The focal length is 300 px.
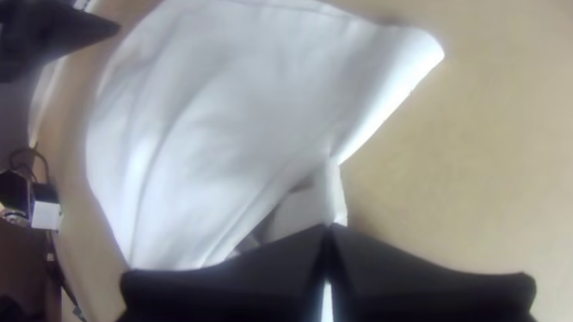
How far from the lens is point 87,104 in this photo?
40.8 cm

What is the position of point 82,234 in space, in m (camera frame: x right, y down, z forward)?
(-0.315, 0.111, 0.360)

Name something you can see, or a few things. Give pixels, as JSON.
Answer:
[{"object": "shirt", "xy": [218, 103]}]

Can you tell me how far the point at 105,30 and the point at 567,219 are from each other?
13.69 inches

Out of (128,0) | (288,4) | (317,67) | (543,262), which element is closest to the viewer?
(543,262)

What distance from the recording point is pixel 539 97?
140 mm

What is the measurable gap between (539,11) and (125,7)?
0.58 meters

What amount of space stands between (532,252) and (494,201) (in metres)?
0.04

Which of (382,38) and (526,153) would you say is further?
(382,38)

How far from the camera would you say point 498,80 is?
156 mm

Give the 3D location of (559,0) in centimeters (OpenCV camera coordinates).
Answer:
(21.4, -13.2, 13.2)

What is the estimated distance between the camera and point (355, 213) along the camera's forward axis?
188mm

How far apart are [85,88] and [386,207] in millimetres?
520

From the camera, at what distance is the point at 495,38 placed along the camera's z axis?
0.16m

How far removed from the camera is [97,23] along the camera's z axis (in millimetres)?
167

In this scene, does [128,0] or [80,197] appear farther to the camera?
[128,0]

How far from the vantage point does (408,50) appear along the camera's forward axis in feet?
0.57

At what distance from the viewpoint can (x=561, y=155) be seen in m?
0.13
